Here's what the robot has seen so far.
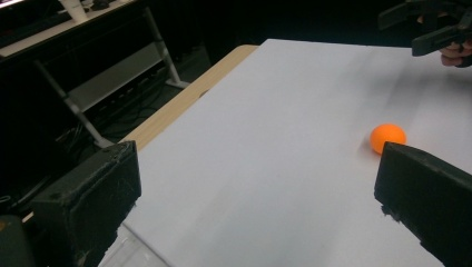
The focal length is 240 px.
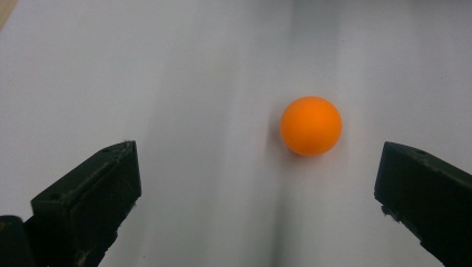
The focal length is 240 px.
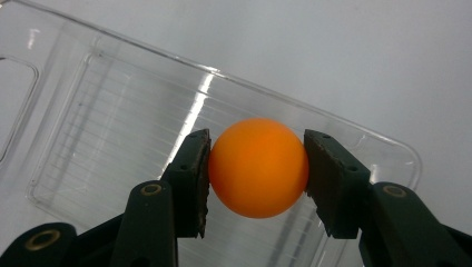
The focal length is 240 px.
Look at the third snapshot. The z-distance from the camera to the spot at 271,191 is 75 mm.
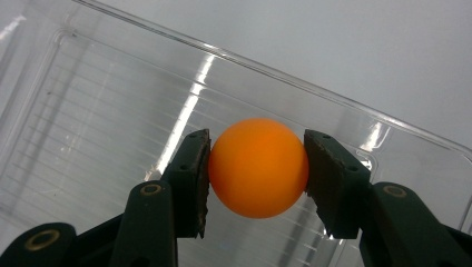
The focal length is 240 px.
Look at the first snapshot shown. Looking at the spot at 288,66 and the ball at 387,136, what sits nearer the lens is the ball at 387,136.
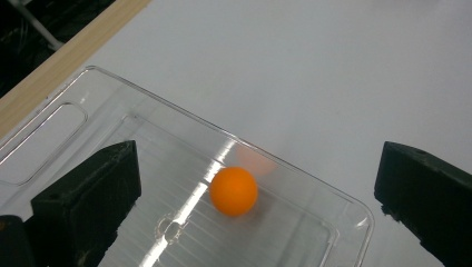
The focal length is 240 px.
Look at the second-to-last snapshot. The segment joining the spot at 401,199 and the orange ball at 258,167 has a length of 39 mm.
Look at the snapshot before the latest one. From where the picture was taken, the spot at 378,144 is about 158 mm away.
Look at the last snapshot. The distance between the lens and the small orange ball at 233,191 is 188 mm.
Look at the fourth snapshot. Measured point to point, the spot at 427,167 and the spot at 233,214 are 129 mm apart.
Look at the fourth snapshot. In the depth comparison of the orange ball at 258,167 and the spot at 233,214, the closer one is the orange ball at 258,167.
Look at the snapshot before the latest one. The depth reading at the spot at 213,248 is 167 mm.
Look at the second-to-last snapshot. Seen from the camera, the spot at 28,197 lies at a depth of 187 mm.
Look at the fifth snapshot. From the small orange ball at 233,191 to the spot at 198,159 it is 74 mm.
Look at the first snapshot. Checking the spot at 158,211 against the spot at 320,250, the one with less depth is the spot at 320,250.
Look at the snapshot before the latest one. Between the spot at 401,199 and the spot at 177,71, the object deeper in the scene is the spot at 177,71.
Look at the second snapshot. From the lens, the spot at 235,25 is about 230 mm away.
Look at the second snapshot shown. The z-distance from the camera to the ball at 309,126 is 150 mm.
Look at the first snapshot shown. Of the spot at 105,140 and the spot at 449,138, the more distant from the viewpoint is the spot at 105,140.
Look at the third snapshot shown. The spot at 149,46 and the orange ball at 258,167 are 190 mm apart.
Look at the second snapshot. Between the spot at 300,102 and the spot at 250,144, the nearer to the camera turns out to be the spot at 300,102.
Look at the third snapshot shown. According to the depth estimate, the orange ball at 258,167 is 74 mm from the camera.
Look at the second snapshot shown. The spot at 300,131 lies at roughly 152 mm from the camera.
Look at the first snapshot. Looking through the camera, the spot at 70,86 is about 1563 mm away.
